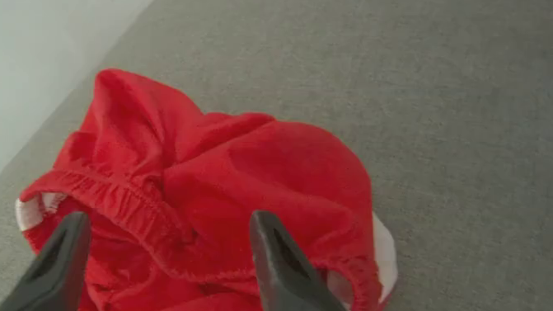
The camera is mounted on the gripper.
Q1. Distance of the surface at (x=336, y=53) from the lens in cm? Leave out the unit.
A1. 30.9

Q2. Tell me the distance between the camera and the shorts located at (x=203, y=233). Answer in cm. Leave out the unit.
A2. 16.9

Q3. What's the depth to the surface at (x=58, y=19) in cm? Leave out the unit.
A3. 50.7

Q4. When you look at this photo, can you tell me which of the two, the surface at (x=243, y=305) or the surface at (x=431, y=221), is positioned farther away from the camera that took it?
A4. surface at (x=431, y=221)

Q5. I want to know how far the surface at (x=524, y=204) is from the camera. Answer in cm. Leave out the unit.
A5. 22.1

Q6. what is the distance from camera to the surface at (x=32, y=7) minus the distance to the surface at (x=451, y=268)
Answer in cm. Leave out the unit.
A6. 26.6

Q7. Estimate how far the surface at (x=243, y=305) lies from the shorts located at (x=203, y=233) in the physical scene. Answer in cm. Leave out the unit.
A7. 3.3

